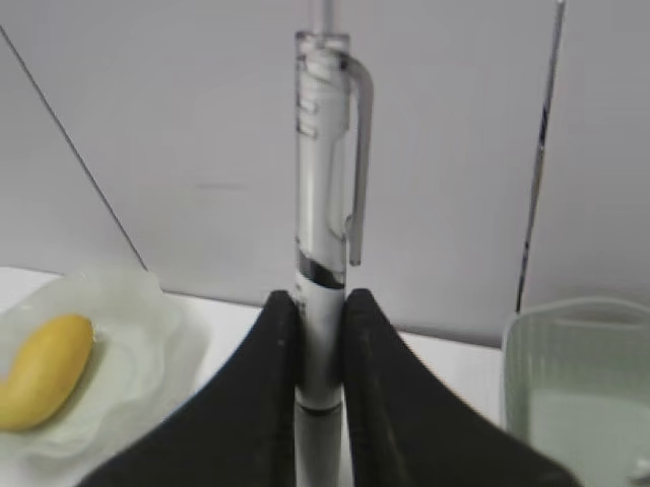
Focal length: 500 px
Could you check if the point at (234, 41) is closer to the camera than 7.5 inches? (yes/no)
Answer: no
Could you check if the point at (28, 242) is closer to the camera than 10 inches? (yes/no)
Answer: no
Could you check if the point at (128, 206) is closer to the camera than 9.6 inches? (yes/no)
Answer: no
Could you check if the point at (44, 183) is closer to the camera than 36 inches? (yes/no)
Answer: yes
